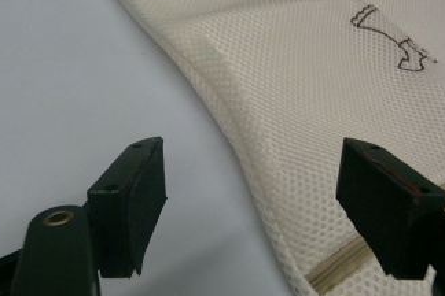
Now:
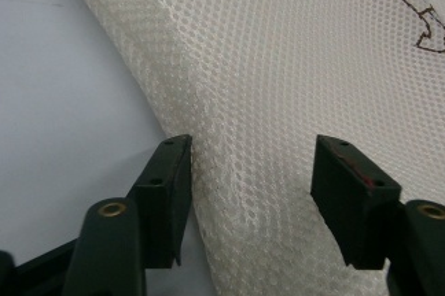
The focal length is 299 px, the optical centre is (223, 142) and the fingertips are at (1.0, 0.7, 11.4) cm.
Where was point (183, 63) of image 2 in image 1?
[234, 83]
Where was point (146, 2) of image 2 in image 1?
[206, 48]
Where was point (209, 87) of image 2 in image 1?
[251, 98]
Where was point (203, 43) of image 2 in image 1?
[244, 71]
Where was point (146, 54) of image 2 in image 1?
[208, 80]
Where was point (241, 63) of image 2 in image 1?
[270, 83]
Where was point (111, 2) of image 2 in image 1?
[185, 49]
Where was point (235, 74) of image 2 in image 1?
[267, 90]
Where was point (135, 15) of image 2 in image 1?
[200, 57]
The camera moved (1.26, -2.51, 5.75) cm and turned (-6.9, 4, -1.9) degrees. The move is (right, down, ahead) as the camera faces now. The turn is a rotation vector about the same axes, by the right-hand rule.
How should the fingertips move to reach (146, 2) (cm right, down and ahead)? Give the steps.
Match in image 1: (206, 48)
Lens distortion: small
With the camera's turn undone = (206, 48) rotated by (6.9, -4, 1.9) degrees = (188, 5)
Shift in x = 188 - 146 = 42 px
Pixels from centre = 188 - 223 = -35 px
Depth = (focal length * move right - pixels from centre * move ahead) / shift = (299 * 1.26 - (-35) * 5.75) / 42 = (376.74 - (-201.25)) / 42 = 577.99 / 42 = 13.8 cm
Right of the camera = (x - centre x) * depth / focal length = (146 - 223) * 13.8 / 299 = -3.6 cm
Down from the camera = (y - centre y) * depth / focal length = (2 - 142) * 13.8 / 299 = -6.5 cm
From the fingertips = (right, down, depth) - fingertips = (-3.6, -6.5, 13.8) - (1.0, 0.7, 11.4) = (-4.6, -7.2, 2.4) cm
Between the fingers? no
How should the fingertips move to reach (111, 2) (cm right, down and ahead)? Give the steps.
Match in image 1: (185, 49)
Lens distortion: small
With the camera's turn undone = (185, 49) rotated by (6.9, -4, 1.9) degrees = (165, 5)
Shift in x = 165 - 111 = 54 px
Pixels from centre = 165 - 223 = -58 px
Depth = (focal length * move right - pixels from centre * move ahead) / shift = (299 * 1.26 - (-58) * 5.75) / 54 = (376.74 - (-333.5)) / 54 = 710.24 / 54 = 13.2 cm
Right of the camera = (x - centre x) * depth / focal length = (111 - 223) * 13.2 / 299 = -4.9 cm
Down from the camera = (y - centre y) * depth / focal length = (2 - 142) * 13.2 / 299 = -6.2 cm
From the fingertips = (right, down, depth) - fingertips = (-4.9, -6.2, 13.2) - (1.0, 0.7, 11.4) = (-5.9, -6.9, 1.8) cm
Between the fingers? no
